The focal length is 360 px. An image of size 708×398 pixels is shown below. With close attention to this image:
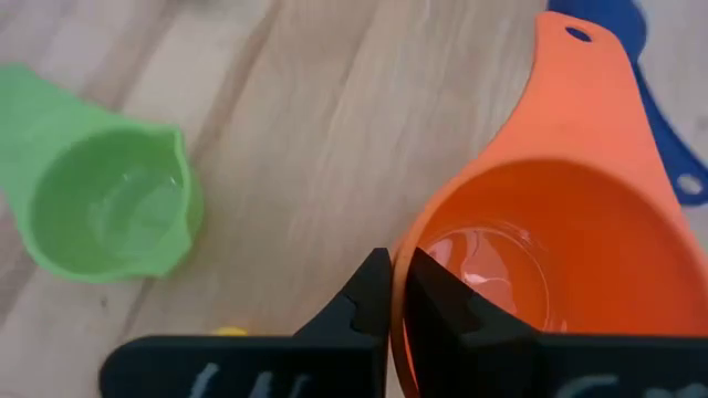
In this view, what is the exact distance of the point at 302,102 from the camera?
0.574ft

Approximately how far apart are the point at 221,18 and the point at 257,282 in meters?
0.133

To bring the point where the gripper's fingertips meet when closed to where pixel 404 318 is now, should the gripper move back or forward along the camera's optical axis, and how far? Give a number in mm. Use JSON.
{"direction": "back", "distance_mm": 20}

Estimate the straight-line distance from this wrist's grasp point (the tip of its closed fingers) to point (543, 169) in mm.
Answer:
55

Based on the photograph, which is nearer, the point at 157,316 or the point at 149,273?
the point at 149,273

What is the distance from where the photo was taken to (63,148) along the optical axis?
132mm

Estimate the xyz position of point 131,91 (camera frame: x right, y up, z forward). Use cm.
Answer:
(-10.6, 5.2, 16.7)

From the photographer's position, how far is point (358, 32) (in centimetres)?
18.6

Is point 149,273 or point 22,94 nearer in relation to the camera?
point 149,273

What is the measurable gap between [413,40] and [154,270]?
0.530 feet

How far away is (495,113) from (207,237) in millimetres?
152

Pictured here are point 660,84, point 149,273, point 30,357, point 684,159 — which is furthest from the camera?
point 660,84

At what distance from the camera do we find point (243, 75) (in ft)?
0.573

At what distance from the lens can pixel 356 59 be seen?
0.183m

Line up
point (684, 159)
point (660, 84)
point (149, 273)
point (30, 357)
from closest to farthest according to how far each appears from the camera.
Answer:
point (149, 273) < point (30, 357) < point (684, 159) < point (660, 84)

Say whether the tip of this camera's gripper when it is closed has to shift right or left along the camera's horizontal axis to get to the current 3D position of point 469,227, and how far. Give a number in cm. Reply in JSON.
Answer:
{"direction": "right", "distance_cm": 3.2}

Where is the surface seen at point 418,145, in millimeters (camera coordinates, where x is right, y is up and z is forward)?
(31, 27, 176)

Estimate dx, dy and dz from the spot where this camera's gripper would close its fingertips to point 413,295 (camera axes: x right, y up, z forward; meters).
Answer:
(0.003, -0.003, -0.027)

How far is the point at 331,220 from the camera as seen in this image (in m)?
0.164

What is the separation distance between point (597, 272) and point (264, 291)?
126 mm

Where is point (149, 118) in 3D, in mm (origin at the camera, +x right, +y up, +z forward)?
(-96, 38, 165)

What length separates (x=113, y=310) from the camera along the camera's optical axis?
0.146 metres

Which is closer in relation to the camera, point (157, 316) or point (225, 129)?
point (157, 316)

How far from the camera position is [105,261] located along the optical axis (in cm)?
13.1

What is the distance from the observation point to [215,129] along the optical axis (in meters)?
0.167

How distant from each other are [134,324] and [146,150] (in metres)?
0.071

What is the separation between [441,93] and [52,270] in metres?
0.178
